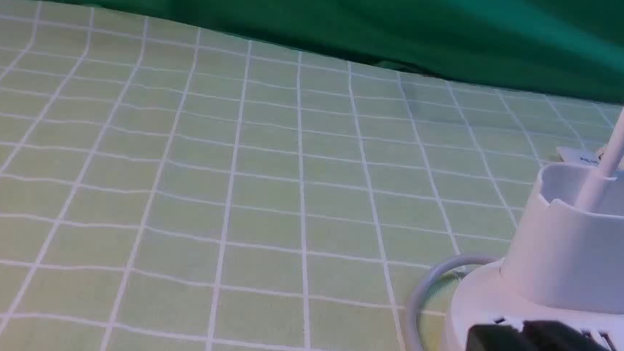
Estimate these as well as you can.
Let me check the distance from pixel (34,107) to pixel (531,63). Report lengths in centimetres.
44.1 centimetres
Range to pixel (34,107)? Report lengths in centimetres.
48.0 centimetres
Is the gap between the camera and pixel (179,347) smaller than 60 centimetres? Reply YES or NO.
YES
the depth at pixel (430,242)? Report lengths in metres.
0.409 metres
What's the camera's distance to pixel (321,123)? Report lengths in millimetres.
529 millimetres
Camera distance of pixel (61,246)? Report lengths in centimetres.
35.0 centimetres
